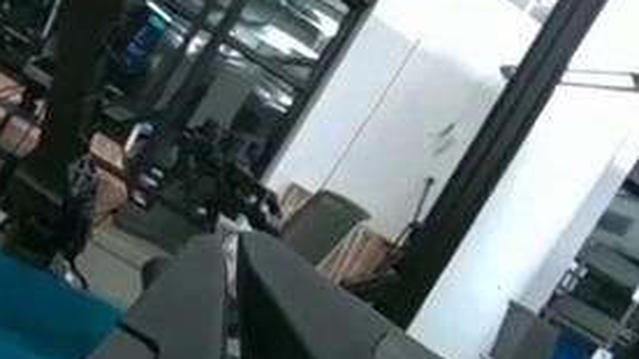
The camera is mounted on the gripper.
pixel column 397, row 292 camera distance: 82.2 cm.
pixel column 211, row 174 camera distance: 235.0 cm.
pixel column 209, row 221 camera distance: 239.7 cm.
